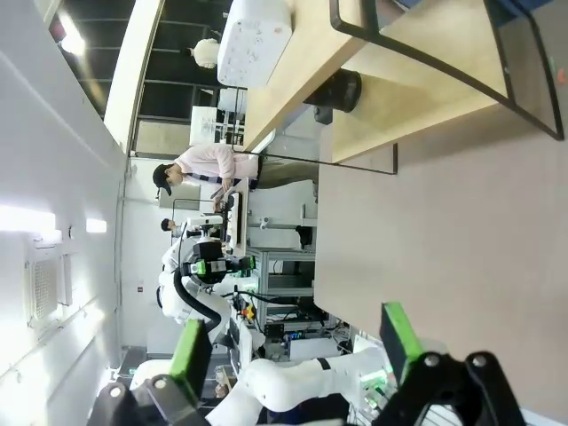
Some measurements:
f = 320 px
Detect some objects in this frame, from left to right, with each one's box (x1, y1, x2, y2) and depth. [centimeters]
1. white air conditioner: [28, 258, 59, 322], 237.5 cm
2. white plastic box: [217, 0, 292, 88], 31.3 cm
3. black bucket: [304, 69, 362, 113], 50.9 cm

